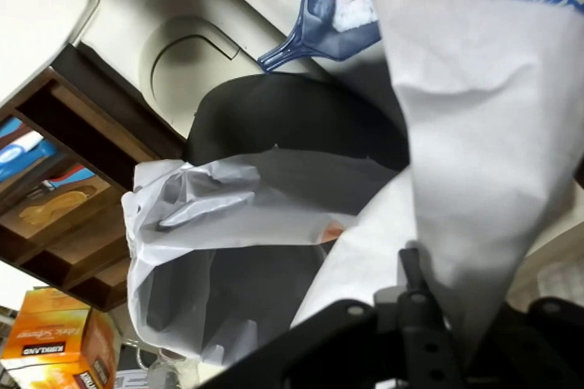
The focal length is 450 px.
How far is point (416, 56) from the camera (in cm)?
15.6
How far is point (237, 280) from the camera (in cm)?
42.5
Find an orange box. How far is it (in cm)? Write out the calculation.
Location: (61, 351)
Endpoints: (10, 332), (114, 377)
Span in the image = √((114 − 10)² + (377 − 332)²) = 113 px
Physical span ≈ 17.6 cm
Distance from the camera = focal length × physical span / span in the image = 450 × 17.6 / 113 = 70.1 cm
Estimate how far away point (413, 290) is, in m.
0.13
